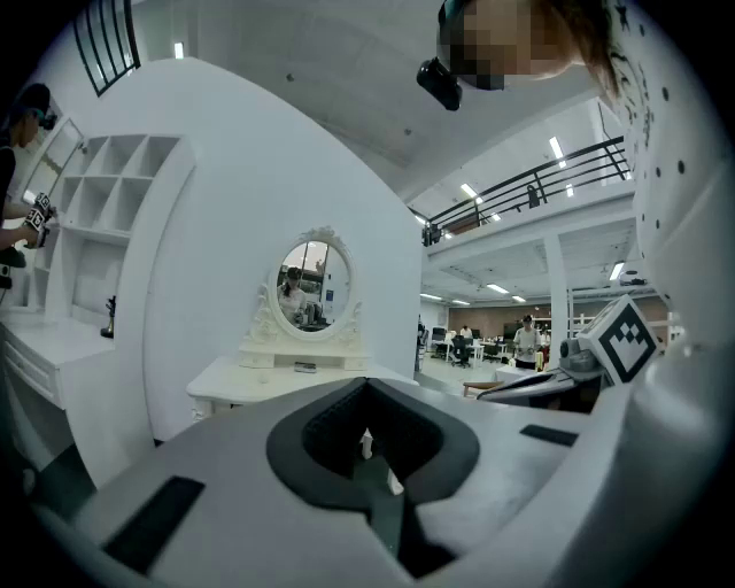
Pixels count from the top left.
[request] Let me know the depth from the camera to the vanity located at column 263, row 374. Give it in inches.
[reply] I'd estimate 25.9in.
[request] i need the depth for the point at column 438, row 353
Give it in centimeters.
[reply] The depth is 572.8cm.
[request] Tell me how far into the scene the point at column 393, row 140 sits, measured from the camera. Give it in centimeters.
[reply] Approximately 377.4cm.
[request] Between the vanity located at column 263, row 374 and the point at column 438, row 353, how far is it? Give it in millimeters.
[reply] The distance is about 6135mm.
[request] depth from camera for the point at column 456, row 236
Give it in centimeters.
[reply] Looks like 325.8cm.
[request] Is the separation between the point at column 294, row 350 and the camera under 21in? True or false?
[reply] false
